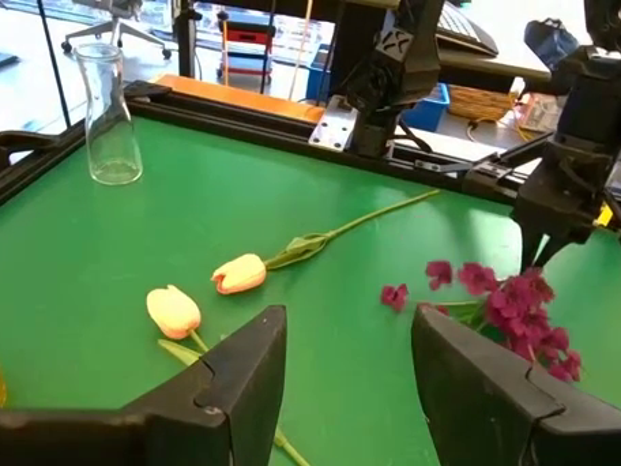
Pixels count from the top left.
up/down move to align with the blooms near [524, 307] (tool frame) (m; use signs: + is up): -0.11
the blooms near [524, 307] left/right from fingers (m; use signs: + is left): -0.17
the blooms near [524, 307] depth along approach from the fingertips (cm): 23
